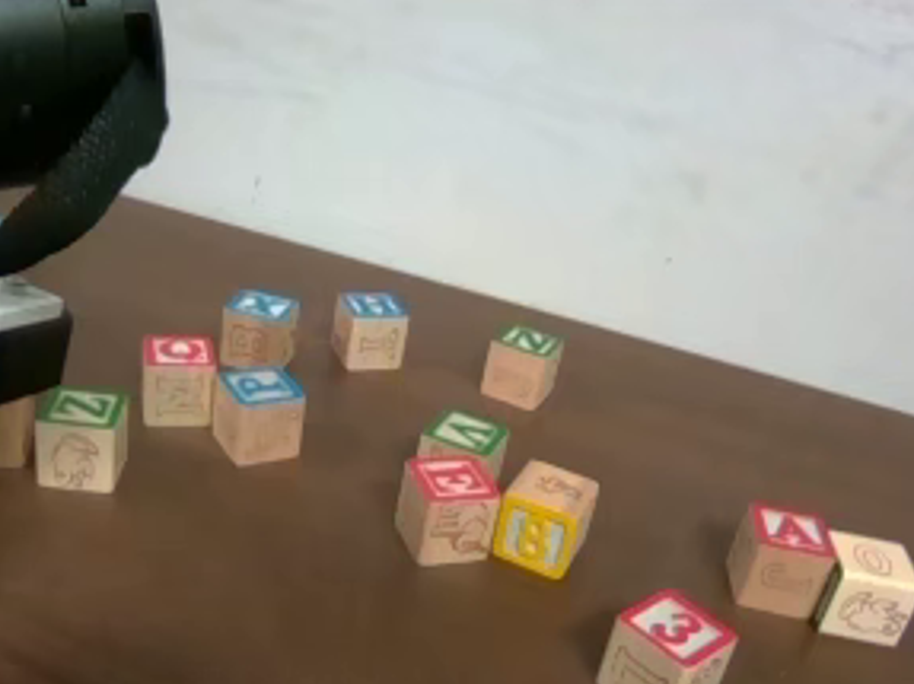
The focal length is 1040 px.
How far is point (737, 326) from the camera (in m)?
0.602
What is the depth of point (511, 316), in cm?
62.5
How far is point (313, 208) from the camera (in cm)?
66.4
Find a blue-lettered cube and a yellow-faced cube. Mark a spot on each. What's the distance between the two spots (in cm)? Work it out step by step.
Blue-lettered cube: at (259, 405), depth: about 43.4 cm
Yellow-faced cube: at (552, 501), depth: about 40.1 cm
Offset across the image: about 12.3 cm
Depth offset = 43.4 - 40.1 = 3.3 cm
Total distance = sqrt(offset across the image^2 + depth offset^2) = sqrt(12.3^2 + 3.3^2) = 12.7 cm
